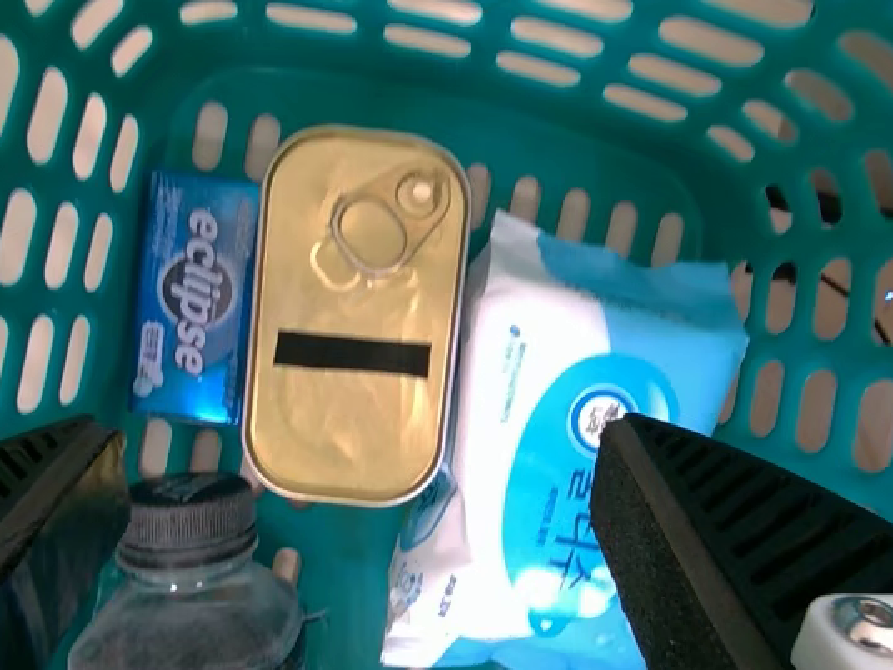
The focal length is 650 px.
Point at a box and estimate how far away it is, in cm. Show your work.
Location: (195, 294)
Endpoints: (181, 417), (203, 176)
Size in pixels = √((203 − 181)² + (417 − 176)²) = 242 px
Physical size ≈ 7.5 cm
Distance from the camera = focal length × physical size / size in pixels = 650 × 7.5 / 242 = 20.1 cm
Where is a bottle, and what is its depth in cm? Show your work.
Location: (190, 639)
Endpoints: (85, 629), (302, 629)
Size in pixels = 302 − 85 = 217 px
Physical size ≈ 6.2 cm
Distance from the camera = focal length × physical size / size in pixels = 650 × 6.2 / 217 = 18.6 cm
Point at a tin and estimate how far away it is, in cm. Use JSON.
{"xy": [347, 429], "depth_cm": 18.3}
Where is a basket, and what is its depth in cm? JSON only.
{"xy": [374, 92], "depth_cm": 21.8}
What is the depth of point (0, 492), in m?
0.093
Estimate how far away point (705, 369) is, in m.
0.187
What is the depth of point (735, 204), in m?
0.211
